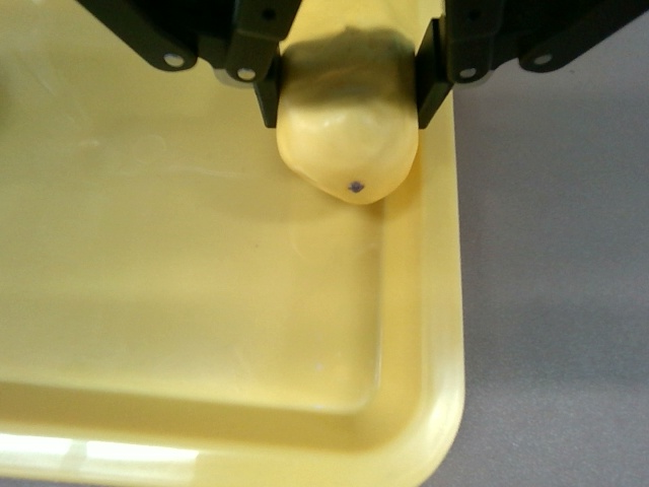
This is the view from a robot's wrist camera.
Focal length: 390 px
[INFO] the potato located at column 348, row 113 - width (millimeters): 49
